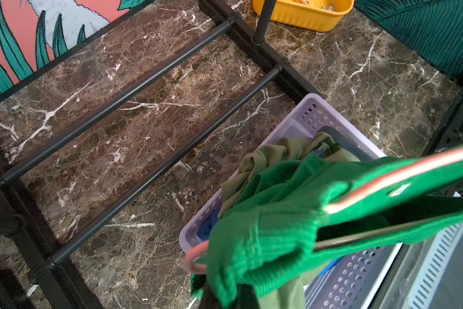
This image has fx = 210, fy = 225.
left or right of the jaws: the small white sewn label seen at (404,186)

Right.

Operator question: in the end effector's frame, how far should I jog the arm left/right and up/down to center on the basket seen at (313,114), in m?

0.176 m to the right, 0.037 m down.

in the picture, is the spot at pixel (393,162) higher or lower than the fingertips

Higher.

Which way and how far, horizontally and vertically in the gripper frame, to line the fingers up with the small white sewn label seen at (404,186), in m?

0.091 m to the right, 0.026 m up.

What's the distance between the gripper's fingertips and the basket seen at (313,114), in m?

Roughly 0.373 m.

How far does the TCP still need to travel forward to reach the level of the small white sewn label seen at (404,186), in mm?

Roughly 22 mm.

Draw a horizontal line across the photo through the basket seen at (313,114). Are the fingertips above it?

No.

